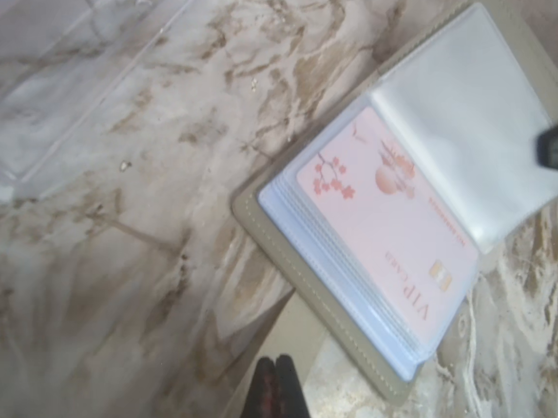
[request] Next: overall length of the white-pinkish card. A rough figure will do.
[reply] The span of the white-pinkish card along its longest direction is 0.09 m.
[request] From this vantage point, how far off is the white-pinkish card? A rough figure will do.
[reply] Measured from the camera, the white-pinkish card is 0.14 m away.
